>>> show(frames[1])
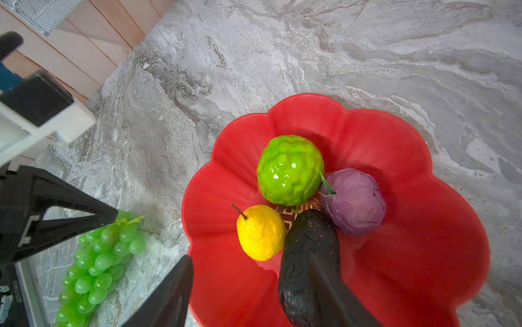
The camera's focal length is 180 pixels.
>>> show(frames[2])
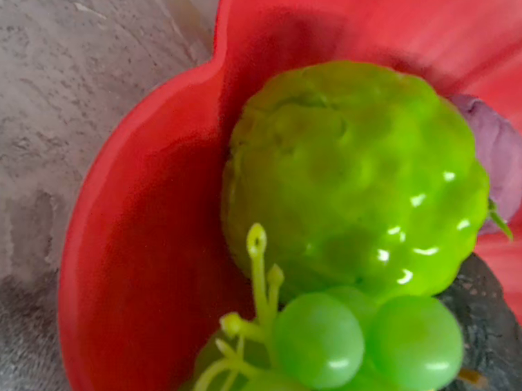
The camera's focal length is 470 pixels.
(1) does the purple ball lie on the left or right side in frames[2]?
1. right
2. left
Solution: 1. right
